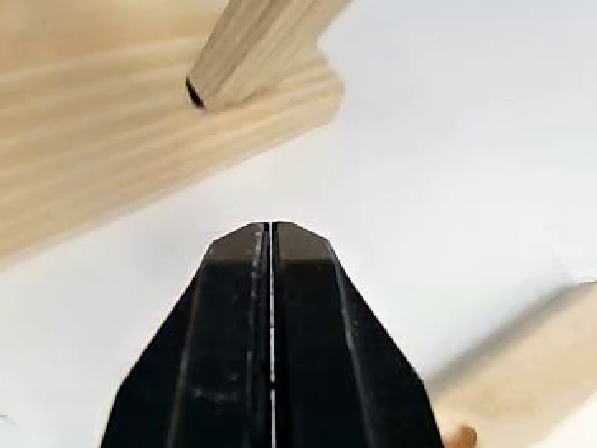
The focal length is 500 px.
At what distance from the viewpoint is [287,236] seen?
8.5cm

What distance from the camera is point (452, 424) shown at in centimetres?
19.4

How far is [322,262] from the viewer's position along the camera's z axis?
77 mm

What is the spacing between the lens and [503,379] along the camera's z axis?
0.21 meters

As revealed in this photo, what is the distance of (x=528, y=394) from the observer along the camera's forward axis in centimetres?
20.6

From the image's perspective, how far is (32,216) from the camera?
17.5 centimetres

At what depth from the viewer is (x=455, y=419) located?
19.5 centimetres

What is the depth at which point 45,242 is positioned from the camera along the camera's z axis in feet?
0.60
